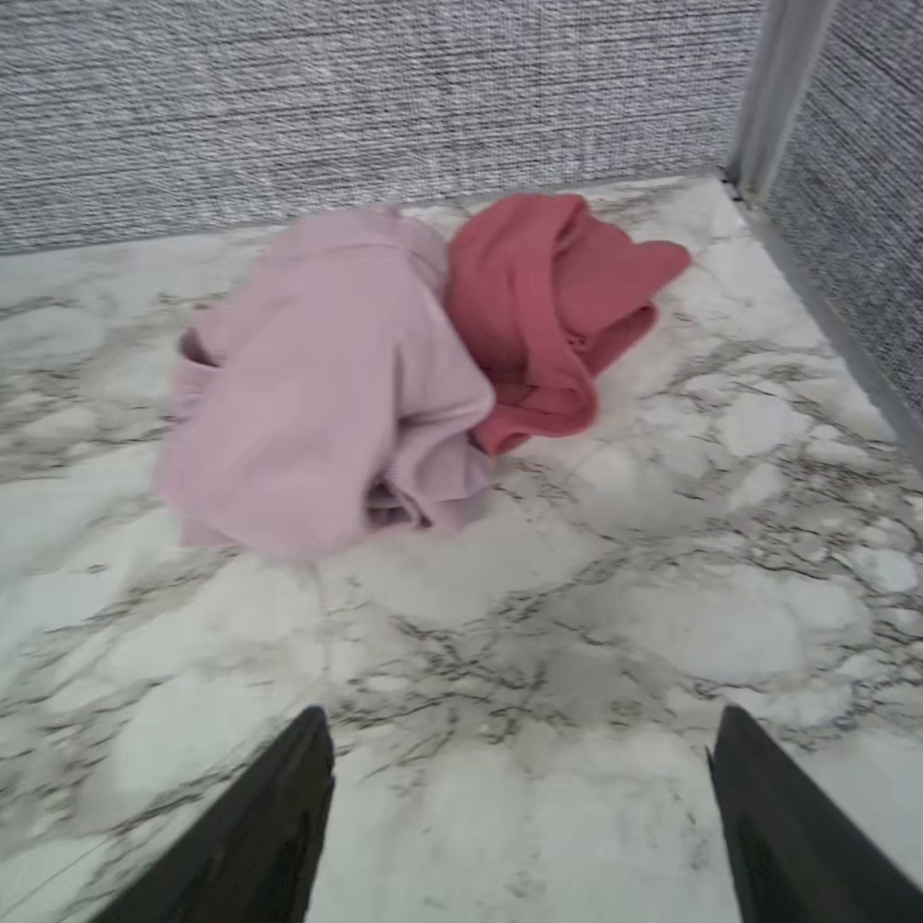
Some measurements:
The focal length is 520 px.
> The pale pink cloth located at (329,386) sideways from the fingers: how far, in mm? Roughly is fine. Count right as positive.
-82
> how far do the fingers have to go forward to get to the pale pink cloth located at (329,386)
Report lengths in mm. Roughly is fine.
148
